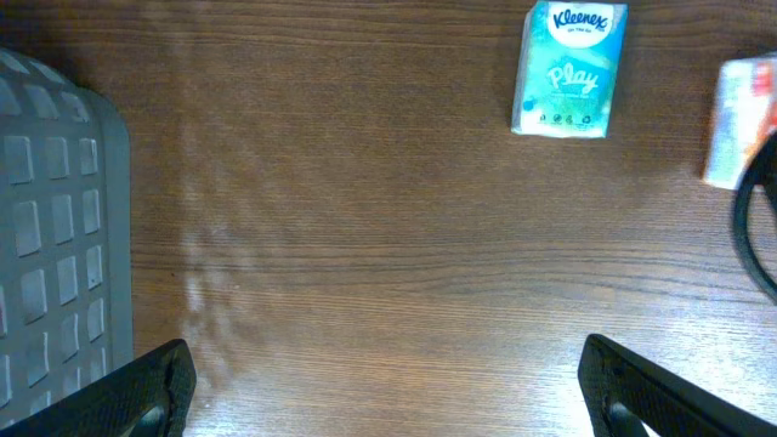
Please report the distance between the fingertips and the Kleenex tissue pack at (573, 30).
22.1 centimeters

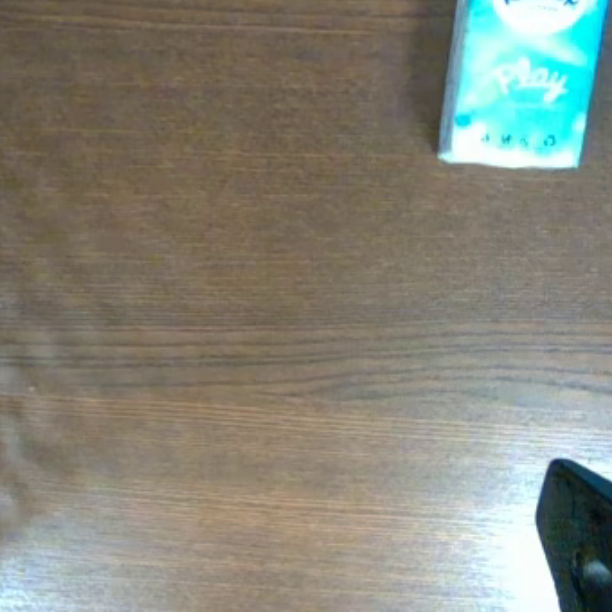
Please report the distance between the fingertips and the Kleenex tissue pack at (533, 8).
22.2 centimeters

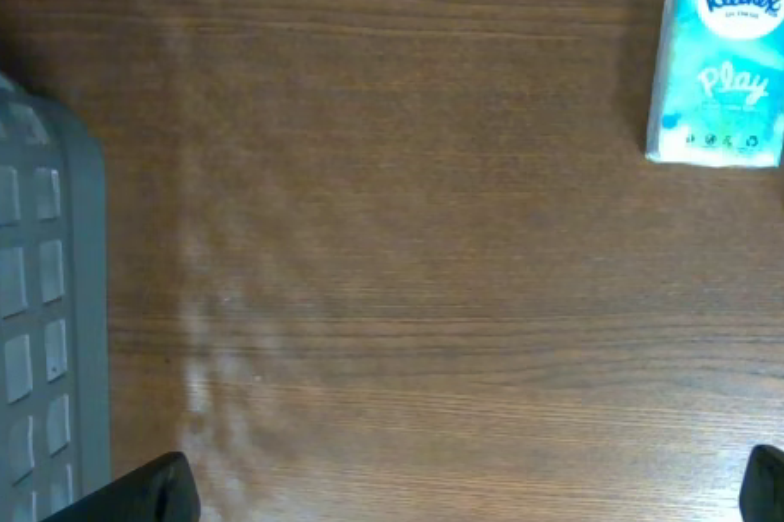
Please report the distance between the fingertips and the Kleenex tissue pack at (733, 16).
22.1 centimeters

